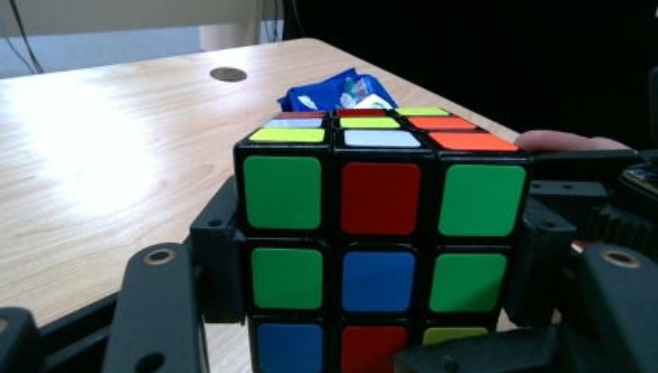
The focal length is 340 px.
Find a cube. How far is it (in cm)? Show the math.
Location: (380, 233)
Edge pixels: (241, 243), (517, 237)
Apparent size = √((517 − 241)² + (243 − 237)²) = 276 px
True size ≈ 6.0 cm
Distance = focal length × true size / apparent size = 340 × 6.0 / 276 = 7.4 cm
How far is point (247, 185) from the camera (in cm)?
7.0
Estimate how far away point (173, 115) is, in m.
0.36
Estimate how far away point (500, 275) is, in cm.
7.4
